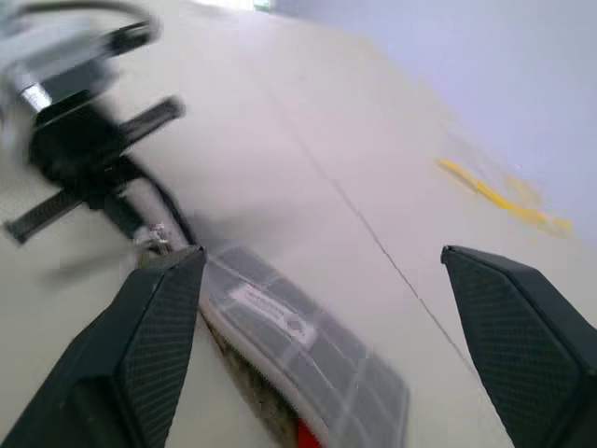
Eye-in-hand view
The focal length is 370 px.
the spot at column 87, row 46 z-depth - 0.15 m
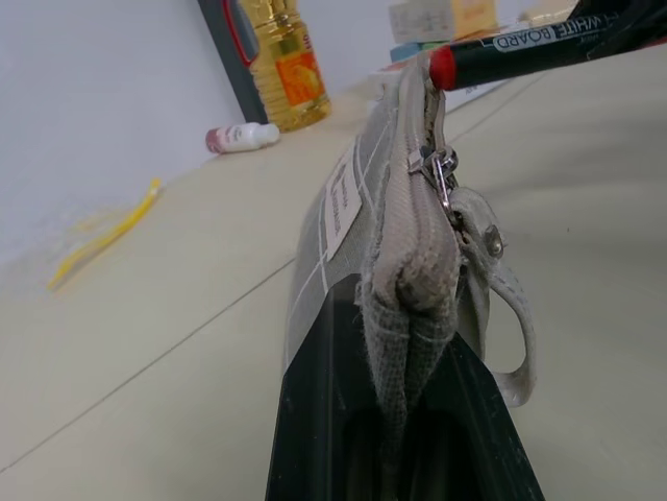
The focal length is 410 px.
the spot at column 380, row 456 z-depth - 0.06 m
